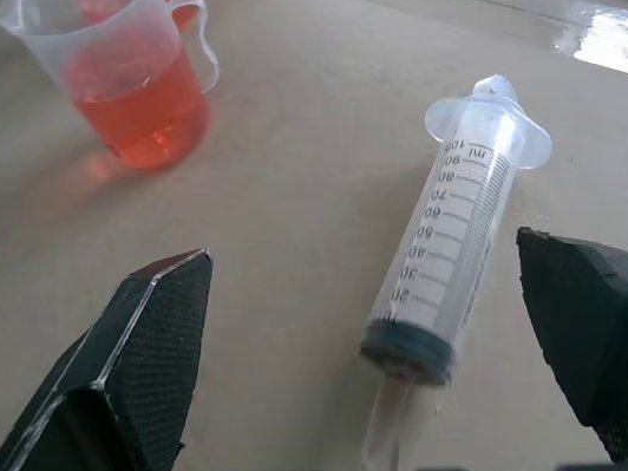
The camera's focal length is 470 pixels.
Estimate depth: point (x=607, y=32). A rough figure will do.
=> The distance between the lens and point (x=607, y=32) is 11in.
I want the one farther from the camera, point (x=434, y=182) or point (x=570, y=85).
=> Of the two, point (x=434, y=182) and point (x=570, y=85), the farther is point (x=570, y=85).
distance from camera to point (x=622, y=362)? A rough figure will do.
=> From the lens, point (x=622, y=362) is about 3in away.
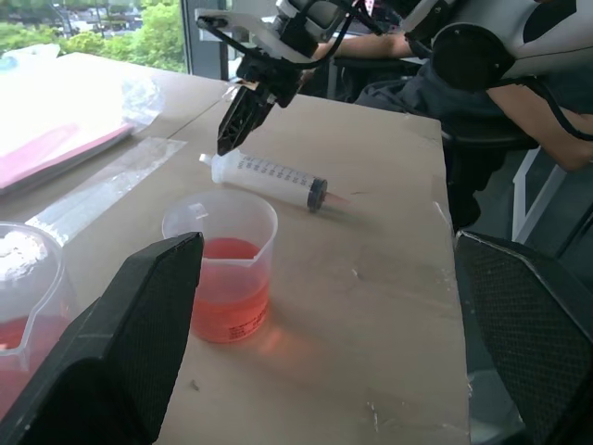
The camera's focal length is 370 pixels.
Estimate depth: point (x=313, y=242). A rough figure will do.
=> The distance between the lens and point (x=313, y=242) is 14in.
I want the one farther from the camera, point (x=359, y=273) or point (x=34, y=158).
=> Of the two, point (x=359, y=273) and point (x=34, y=158), the farther is point (x=34, y=158).
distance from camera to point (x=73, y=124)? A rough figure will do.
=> From the lens, point (x=73, y=124) is about 20in away.
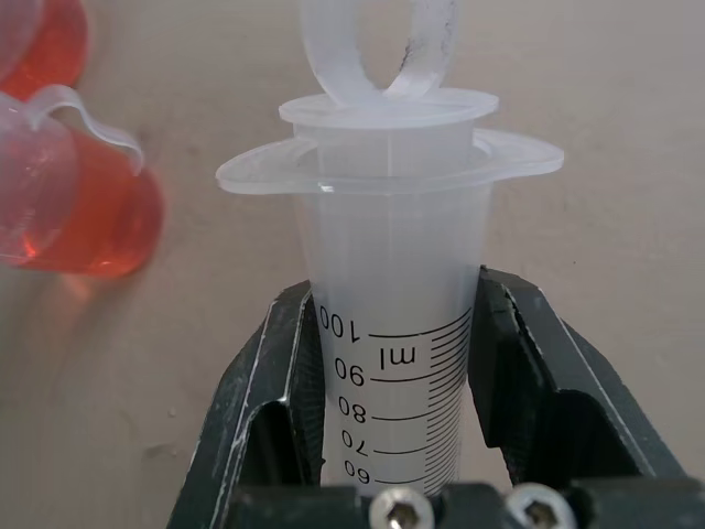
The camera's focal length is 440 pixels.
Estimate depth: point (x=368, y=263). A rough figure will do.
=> The distance between the lens and point (x=368, y=263) is 3in.
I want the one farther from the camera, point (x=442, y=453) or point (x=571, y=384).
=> Of the two, point (x=442, y=453) and point (x=571, y=384), the farther is point (x=442, y=453).
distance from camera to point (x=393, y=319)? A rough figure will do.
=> From the lens, point (x=393, y=319) is about 3in away.
